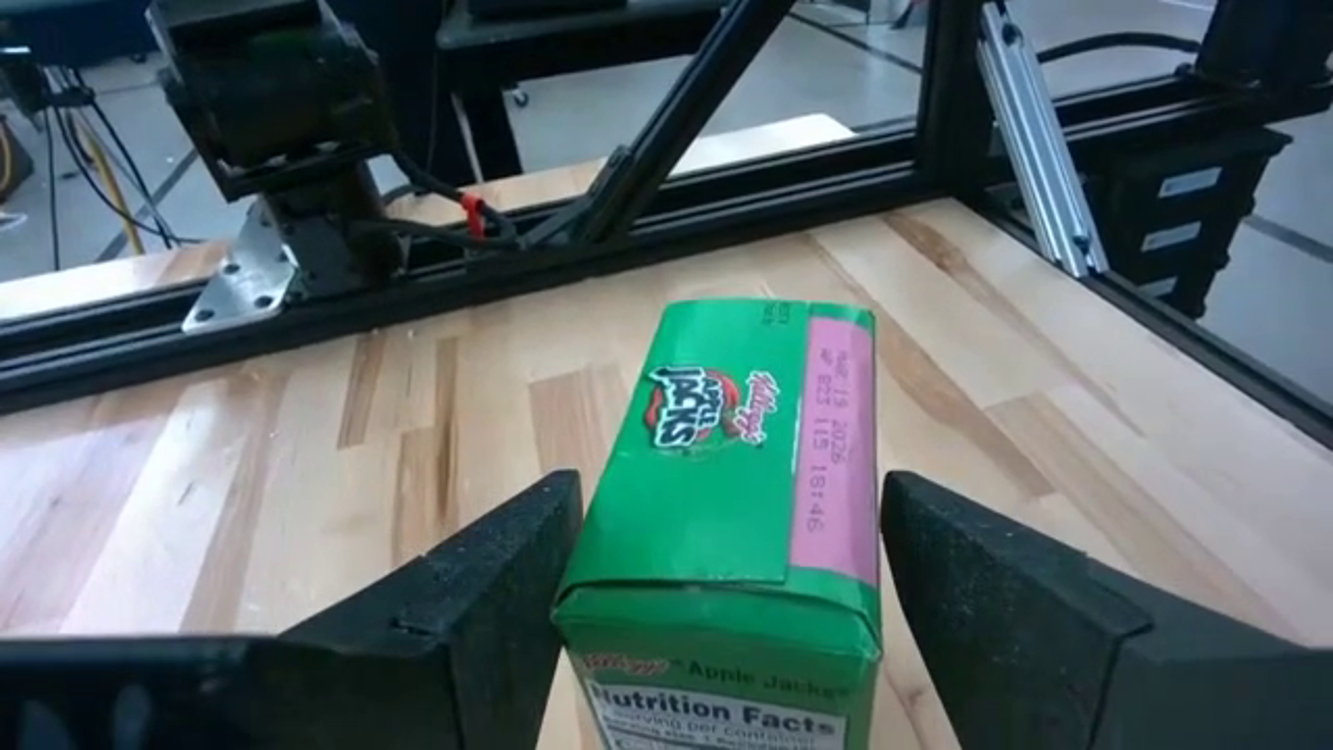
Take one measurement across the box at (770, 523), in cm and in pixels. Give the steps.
Real size ~ 3.9 cm
Edge pixels: (584, 523), (877, 523)
Size in pixels = 877 - 584 = 293 px
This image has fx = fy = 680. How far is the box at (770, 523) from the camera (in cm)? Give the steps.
Depth = focal length * real size / size in pixels = 680 * 3.9 / 293 = 9.1 cm
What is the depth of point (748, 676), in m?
0.08
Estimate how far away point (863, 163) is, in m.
0.44
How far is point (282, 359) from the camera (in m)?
0.36
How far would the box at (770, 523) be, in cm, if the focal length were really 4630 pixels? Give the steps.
Depth = focal length * real size / size in pixels = 4630 * 3.9 / 293 = 61.6 cm
